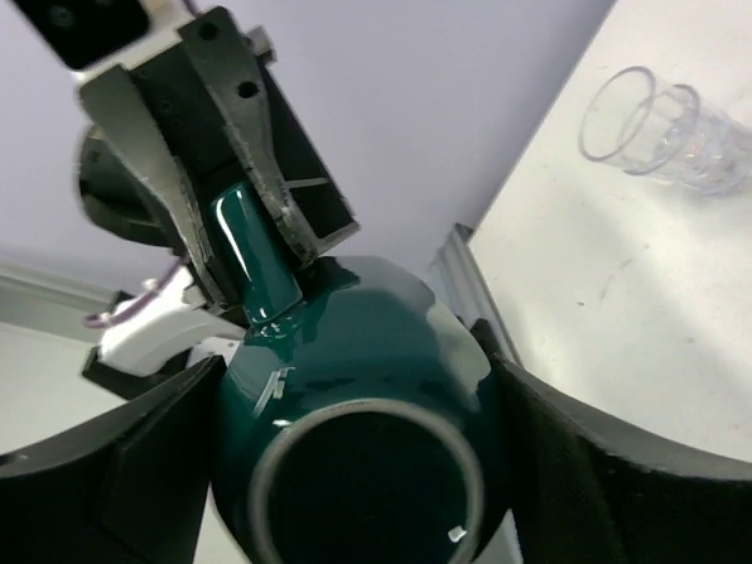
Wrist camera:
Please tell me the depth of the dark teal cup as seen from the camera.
92 mm

